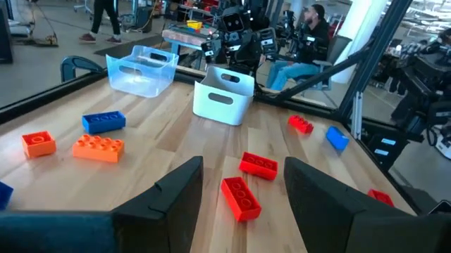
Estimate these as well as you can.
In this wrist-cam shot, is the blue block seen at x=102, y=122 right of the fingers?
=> No
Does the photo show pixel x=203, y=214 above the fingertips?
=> No.
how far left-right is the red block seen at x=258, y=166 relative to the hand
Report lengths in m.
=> The arm's lateral step to align the jaws with the red block seen at x=258, y=166 is 0.043 meters right.
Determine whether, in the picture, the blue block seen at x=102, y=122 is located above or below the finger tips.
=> In the picture, the blue block seen at x=102, y=122 is above the finger tips.
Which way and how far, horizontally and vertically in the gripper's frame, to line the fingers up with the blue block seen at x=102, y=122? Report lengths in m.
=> The sideways and vertical offset from the gripper's axis to the blue block seen at x=102, y=122 is 0.228 meters left and 0.070 meters down.
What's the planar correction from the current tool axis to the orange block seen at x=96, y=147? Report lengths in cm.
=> To line the gripper up with the orange block seen at x=96, y=147 in its own frame, it should move 20.5 centimeters left and 8.7 centimeters down.
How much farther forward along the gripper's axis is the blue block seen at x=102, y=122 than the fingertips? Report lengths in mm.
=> The fingertips would draw level with the blue block seen at x=102, y=122 after a forward move of 278 millimeters.
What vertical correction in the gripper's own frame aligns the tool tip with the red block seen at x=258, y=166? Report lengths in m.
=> The gripper's vertical error to the red block seen at x=258, y=166, expressed in its own frame, is 0.138 meters down.
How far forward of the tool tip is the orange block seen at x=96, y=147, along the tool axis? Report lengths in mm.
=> The orange block seen at x=96, y=147 lies ahead of the gripper tips, along the gripper axis, by 209 millimeters.
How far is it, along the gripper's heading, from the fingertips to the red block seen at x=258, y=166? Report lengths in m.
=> Only counting the approach direction, the red block seen at x=258, y=166 is forward of the fingertip plane by 0.248 meters.
